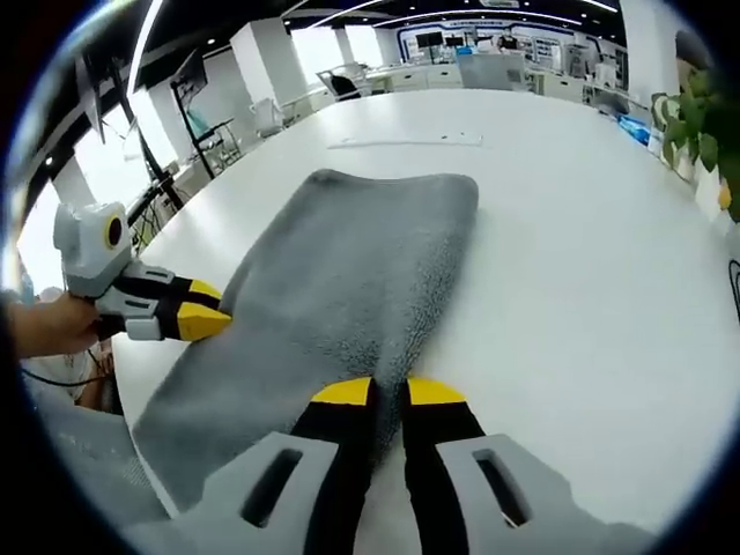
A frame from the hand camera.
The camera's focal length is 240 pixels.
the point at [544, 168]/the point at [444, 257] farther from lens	The point at [544, 168]
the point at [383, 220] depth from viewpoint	0.194 m
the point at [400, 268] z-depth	0.155 m
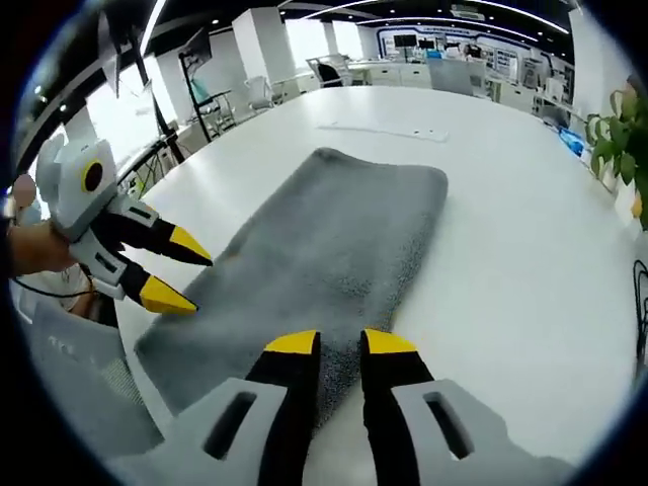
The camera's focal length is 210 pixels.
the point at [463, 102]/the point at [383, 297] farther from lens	The point at [463, 102]
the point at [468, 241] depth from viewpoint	0.182 m
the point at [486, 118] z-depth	0.410 m
